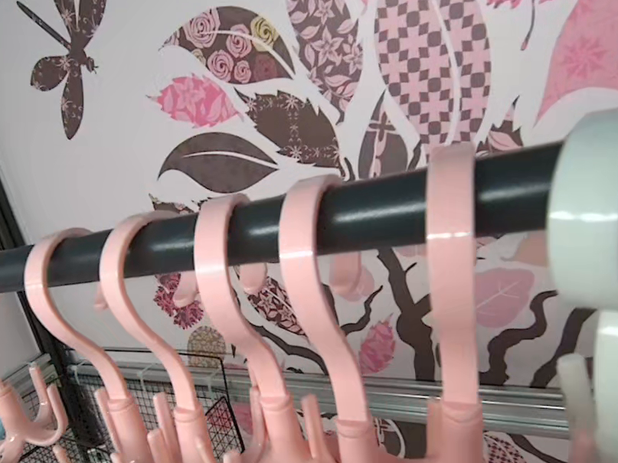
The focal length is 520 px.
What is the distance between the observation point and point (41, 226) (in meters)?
0.755

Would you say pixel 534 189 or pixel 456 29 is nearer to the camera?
pixel 534 189

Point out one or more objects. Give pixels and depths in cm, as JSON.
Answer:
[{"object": "black rail", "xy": [510, 170], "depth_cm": 12.9}]

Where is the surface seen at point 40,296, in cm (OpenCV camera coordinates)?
(-10.3, 2.3, 18.2)

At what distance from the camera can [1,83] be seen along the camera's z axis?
698 mm

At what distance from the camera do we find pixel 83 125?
654 millimetres

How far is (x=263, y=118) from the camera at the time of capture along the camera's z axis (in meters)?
0.543

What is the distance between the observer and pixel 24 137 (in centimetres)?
71.2

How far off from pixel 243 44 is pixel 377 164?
173 mm

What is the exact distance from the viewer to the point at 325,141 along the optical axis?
1.711 feet

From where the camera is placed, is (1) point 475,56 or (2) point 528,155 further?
(1) point 475,56

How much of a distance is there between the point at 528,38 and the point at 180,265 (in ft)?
1.174

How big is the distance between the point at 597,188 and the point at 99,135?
63.5 cm

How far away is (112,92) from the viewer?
616 millimetres

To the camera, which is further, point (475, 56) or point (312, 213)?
point (475, 56)

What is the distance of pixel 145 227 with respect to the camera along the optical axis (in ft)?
0.575

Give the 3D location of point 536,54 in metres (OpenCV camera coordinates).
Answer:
(0.164, -0.119, 0.432)

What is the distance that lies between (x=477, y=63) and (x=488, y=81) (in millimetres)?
16
